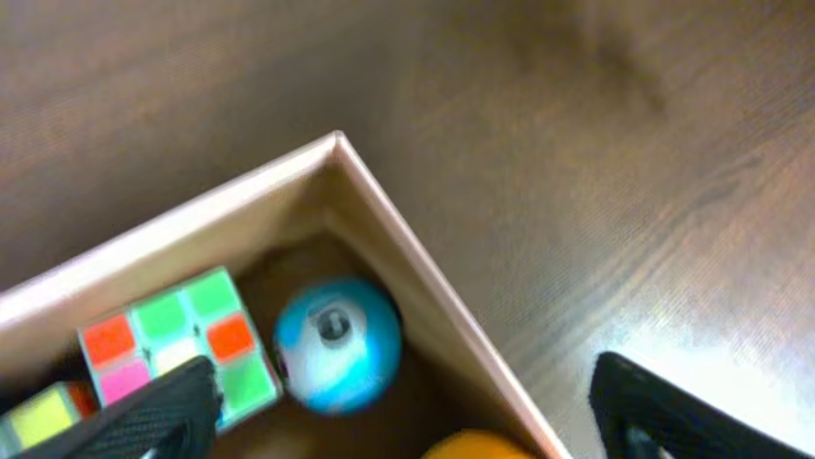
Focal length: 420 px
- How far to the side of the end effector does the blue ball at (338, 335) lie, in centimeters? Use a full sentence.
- Compared with the fingertips, the blue ball at (338, 335) sits off to the side by 2.8 cm to the left.
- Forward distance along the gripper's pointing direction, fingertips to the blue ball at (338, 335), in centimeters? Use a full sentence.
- In the gripper's forward direction, the gap from the tips to the blue ball at (338, 335) measures 6.1 cm.
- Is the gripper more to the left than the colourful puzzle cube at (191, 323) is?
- nope
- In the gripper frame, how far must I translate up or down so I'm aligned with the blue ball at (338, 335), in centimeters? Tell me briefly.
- You'd move 4.0 cm down.
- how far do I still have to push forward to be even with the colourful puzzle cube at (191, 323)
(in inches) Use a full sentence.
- To be level with the colourful puzzle cube at (191, 323), the gripper must still advance 2.3 in.
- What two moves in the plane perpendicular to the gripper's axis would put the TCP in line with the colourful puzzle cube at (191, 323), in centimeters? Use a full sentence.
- It's 8.5 cm to the left and 3.1 cm down in the gripper's frame.
